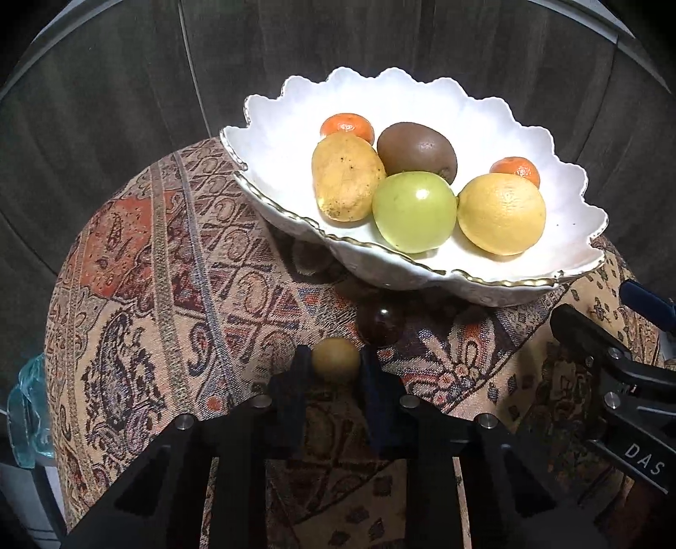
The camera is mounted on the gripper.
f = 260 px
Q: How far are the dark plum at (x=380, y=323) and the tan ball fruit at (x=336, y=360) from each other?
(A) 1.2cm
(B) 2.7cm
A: (B)
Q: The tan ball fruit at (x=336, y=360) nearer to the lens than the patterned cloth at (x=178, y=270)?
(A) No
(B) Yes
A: (B)
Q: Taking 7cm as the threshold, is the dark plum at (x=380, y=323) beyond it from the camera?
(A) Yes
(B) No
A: (A)
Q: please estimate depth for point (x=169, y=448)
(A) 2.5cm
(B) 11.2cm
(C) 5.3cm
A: (C)
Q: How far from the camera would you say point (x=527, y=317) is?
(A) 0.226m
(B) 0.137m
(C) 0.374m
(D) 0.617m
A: (B)
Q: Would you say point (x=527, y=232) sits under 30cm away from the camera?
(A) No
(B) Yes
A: (B)
